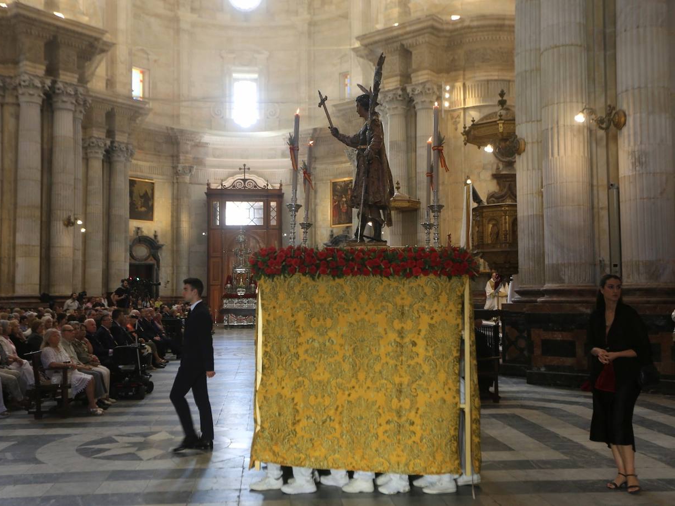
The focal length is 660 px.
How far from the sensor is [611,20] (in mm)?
11426

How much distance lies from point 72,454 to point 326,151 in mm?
24817

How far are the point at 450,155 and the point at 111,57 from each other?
14.2 metres

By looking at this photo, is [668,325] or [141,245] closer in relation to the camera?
[668,325]

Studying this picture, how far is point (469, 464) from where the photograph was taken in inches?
205

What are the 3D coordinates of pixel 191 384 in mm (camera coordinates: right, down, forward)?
(-1475, 1333, 6607)

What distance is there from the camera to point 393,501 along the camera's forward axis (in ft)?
16.5

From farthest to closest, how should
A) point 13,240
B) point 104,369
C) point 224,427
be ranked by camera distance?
point 13,240 → point 104,369 → point 224,427

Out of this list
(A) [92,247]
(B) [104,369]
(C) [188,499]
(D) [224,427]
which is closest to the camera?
(C) [188,499]

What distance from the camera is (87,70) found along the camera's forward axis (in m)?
22.6

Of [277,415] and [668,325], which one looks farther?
[668,325]

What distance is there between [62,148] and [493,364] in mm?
16371

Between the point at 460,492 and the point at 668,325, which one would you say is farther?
the point at 668,325

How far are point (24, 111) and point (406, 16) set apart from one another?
1306 cm

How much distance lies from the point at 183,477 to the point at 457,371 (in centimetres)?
252

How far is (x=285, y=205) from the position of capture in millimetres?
30504

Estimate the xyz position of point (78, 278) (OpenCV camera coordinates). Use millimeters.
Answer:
(-9001, 892, 22641)

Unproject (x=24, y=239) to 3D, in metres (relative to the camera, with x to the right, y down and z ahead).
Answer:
(-9.32, -0.40, 19.37)

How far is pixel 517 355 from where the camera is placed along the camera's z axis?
40.7 feet

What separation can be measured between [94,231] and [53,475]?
66.0ft

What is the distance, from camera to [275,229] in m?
30.2

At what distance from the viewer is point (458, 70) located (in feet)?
70.9

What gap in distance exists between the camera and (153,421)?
8261mm
